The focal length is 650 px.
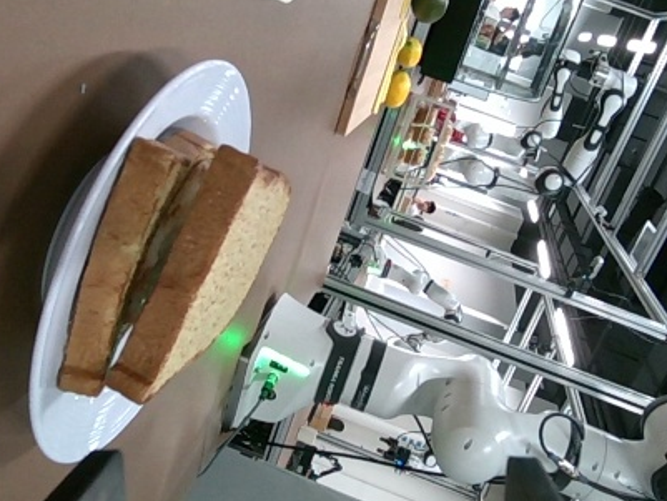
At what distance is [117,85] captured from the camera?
0.986 feet

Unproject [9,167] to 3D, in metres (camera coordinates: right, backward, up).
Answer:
(-0.122, -0.246, 0.031)

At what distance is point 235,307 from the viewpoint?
389 millimetres

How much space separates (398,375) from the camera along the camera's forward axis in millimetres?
946

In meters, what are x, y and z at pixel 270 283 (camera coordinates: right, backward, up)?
(-0.087, -0.905, -0.046)

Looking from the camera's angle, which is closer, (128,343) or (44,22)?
(44,22)

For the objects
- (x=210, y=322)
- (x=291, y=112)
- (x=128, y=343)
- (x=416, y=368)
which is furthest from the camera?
(x=416, y=368)

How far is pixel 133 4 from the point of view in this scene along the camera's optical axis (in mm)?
289

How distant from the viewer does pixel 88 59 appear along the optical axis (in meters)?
0.271

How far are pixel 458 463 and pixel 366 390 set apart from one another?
0.163 meters

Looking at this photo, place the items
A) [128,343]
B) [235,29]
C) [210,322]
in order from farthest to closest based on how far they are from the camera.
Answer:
[235,29], [210,322], [128,343]

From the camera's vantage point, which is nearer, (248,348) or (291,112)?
(291,112)

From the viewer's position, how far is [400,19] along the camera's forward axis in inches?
43.34

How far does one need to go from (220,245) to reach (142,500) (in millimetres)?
460

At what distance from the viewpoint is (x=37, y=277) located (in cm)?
29.4

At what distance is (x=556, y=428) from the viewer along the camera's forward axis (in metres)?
0.896

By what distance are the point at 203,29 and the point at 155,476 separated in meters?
0.466

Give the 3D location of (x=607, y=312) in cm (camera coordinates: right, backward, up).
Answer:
(92.8, -214.4, -20.8)

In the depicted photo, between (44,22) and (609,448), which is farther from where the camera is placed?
(609,448)

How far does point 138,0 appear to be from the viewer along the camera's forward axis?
0.293 m

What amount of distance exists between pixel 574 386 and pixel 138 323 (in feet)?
5.020

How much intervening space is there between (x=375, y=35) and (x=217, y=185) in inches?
28.34

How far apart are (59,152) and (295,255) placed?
30.23 inches
